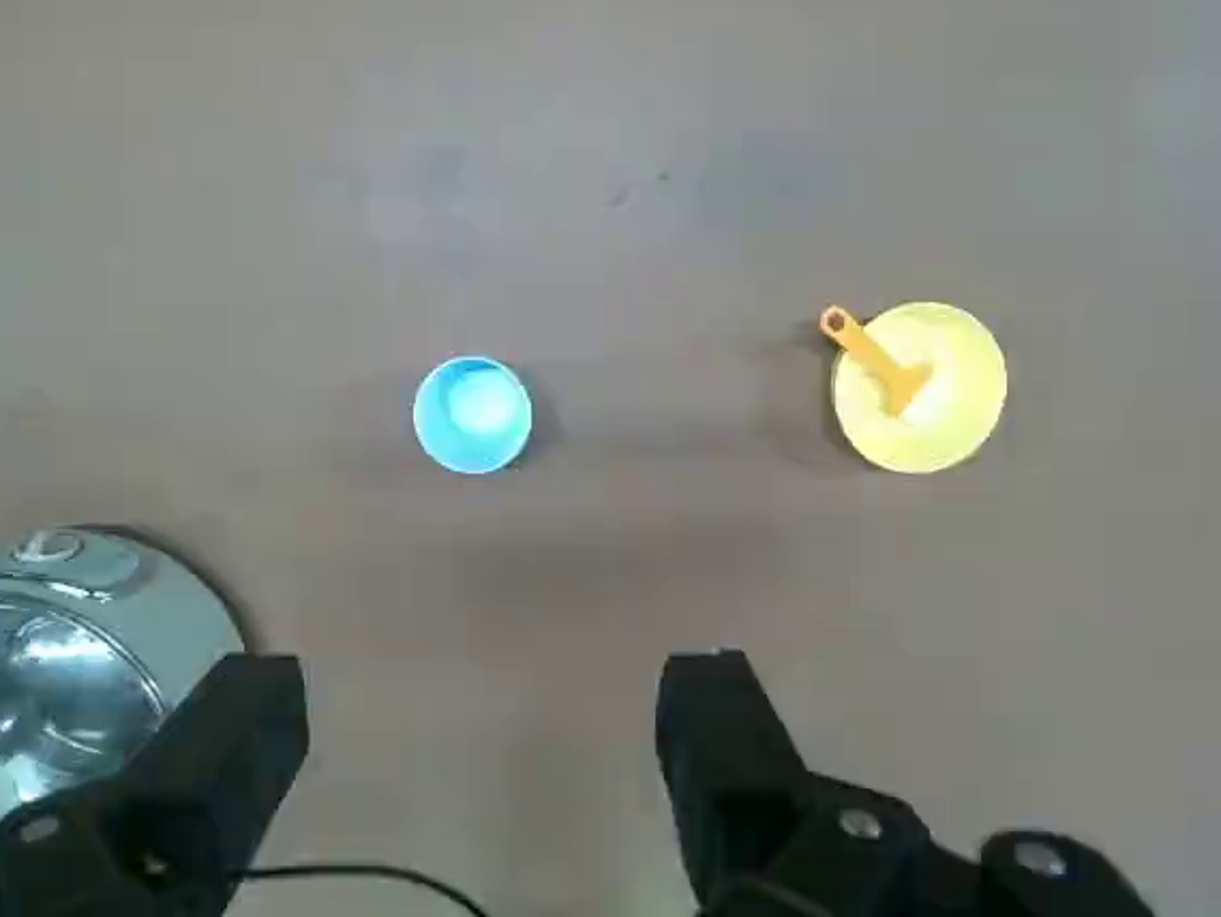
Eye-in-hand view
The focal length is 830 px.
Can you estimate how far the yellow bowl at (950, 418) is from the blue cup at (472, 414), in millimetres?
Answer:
Looks like 349 millimetres.
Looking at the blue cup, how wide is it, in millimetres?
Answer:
Roughly 80 millimetres.
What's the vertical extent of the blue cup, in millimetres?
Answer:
It's 50 millimetres tall.
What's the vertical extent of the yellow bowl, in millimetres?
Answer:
It's 40 millimetres tall.
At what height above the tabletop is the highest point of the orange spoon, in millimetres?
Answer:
It reaches 50 millimetres.
